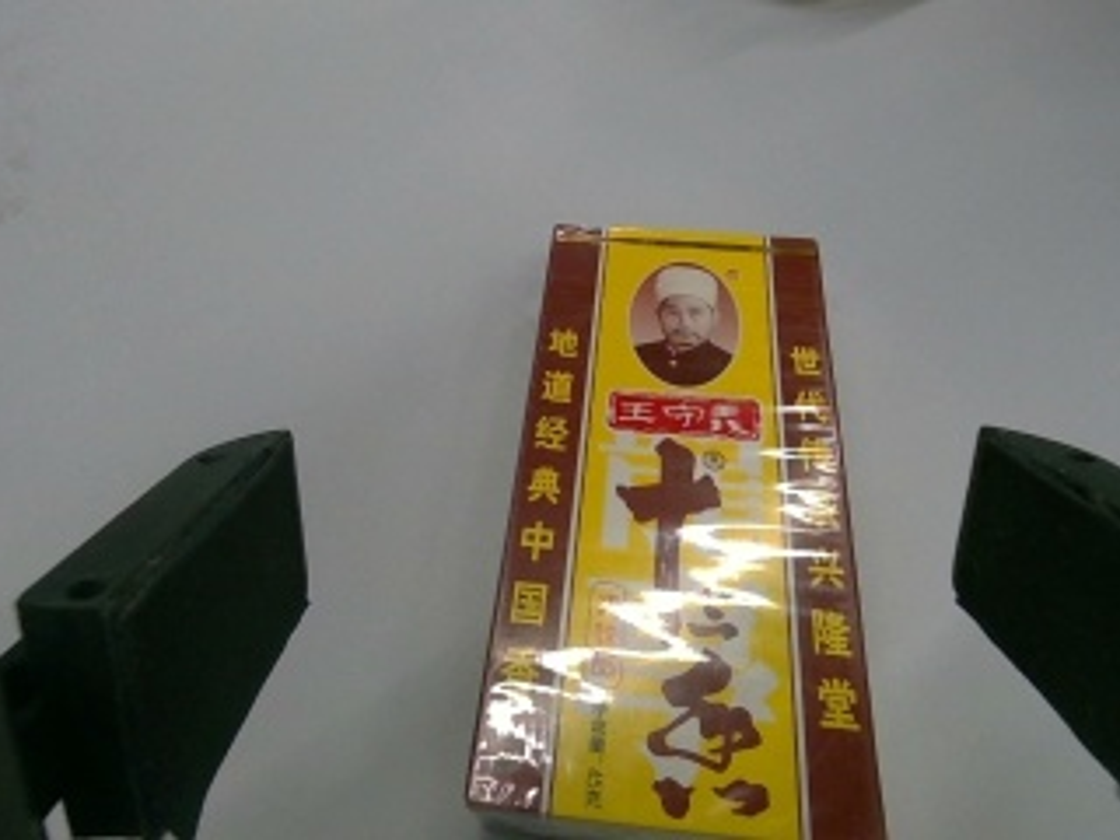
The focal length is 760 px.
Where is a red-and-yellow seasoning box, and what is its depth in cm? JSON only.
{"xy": [677, 694], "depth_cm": 11.3}
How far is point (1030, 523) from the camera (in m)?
0.081
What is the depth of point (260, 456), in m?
0.085
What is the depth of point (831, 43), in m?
0.250
